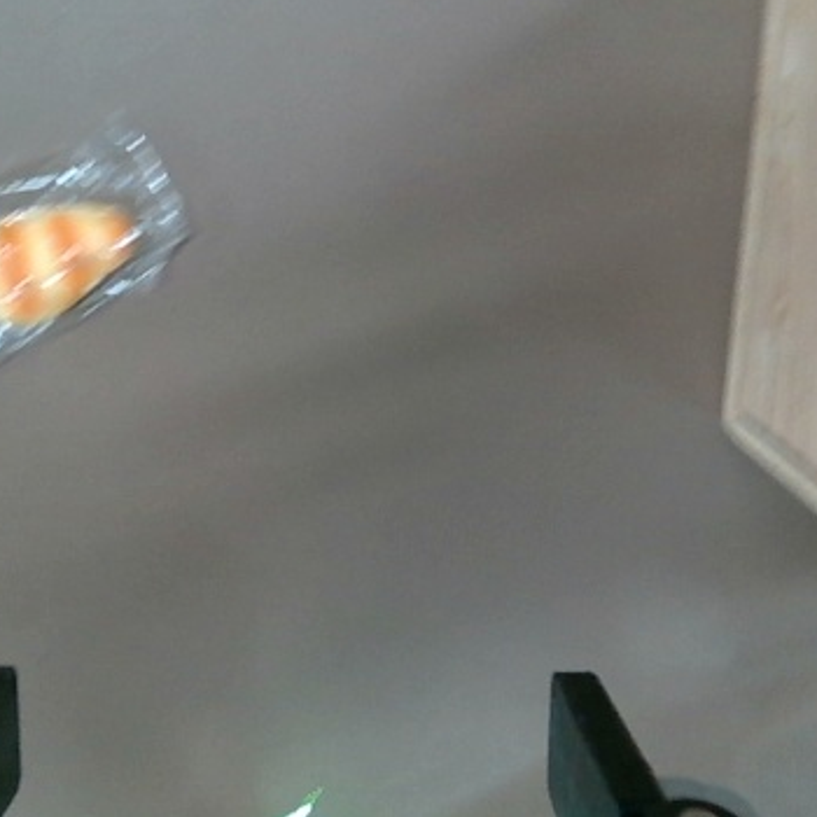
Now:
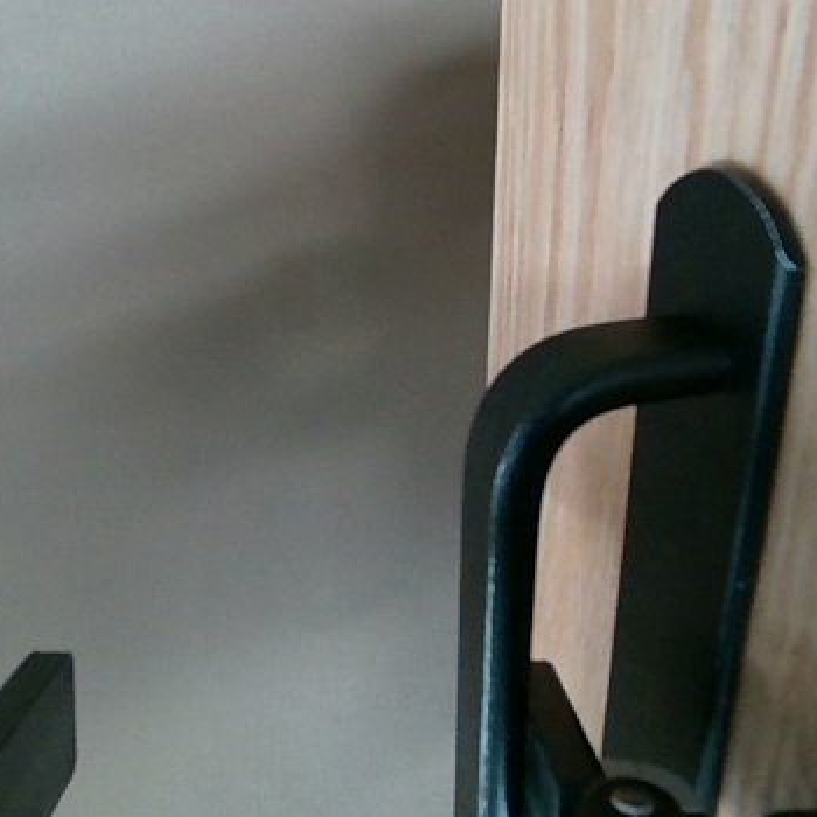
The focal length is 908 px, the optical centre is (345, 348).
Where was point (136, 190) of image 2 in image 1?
[376, 79]
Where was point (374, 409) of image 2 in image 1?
[529, 250]
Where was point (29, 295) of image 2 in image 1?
[302, 149]
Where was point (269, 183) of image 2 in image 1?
[463, 77]
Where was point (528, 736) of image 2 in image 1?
on the gripper
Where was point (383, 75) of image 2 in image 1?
[543, 5]
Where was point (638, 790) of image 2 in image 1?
on the gripper
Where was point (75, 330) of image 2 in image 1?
[329, 175]
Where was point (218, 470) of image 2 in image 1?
[416, 288]
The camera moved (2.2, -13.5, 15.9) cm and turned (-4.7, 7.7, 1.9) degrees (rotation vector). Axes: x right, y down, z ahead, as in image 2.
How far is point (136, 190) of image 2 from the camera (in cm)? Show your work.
Same point in image 1: (376, 79)
Lens distortion: small
Without the rotation = (376, 79) rotated by (4.7, -7.7, -1.9) degrees = (242, -5)
Disparity in y = -5 - 190 = -195 px
Pixels from centre = -5 - 348 = -353 px
Depth = (focal length × move down - pixels from centre × move ahead) / disparity = (908 × (-13.5) - (-353) × 15.9) / (-195) = (-12258 - (-5612.7)) / (-195) = -6645.3 / (-195) = 34.1 cm
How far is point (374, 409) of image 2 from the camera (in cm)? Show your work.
Same point in image 1: (529, 250)
Lens distortion: small
Without the rotation = (529, 250) rotated by (4.7, -7.7, -1.9) degrees = (402, 172)
Disparity in y = 172 - 409 = -237 px
Pixels from centre = 172 - 348 = -176 px
Depth = (focal length × move down - pixels from centre × move ahead) / disparity = (908 × (-13.5) - (-176) × 15.9) / (-237) = (-12258 - (-2798.4)) / (-237) = -9459.6 / (-237) = 39.9 cm
